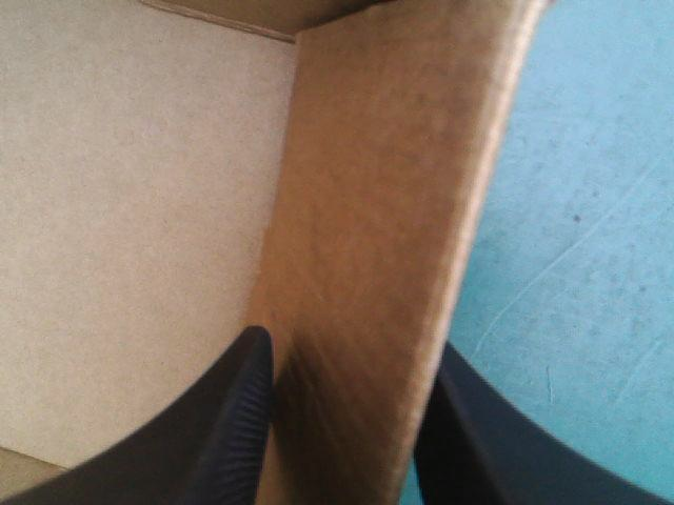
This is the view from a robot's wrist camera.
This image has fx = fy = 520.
How far back from the lens is point column 539, row 152?
6.5 in.
How far back from the lens is point column 278, row 130?
6.8 in.
How far back from the lens is point column 136, row 186?
7.2 in.
How far back from the lens is point column 35, row 404?
7.7 in.
How far back from the lens is point column 457, row 337?
7.0 in.
How far back from the lens is point column 672, row 181?
6.4 in.
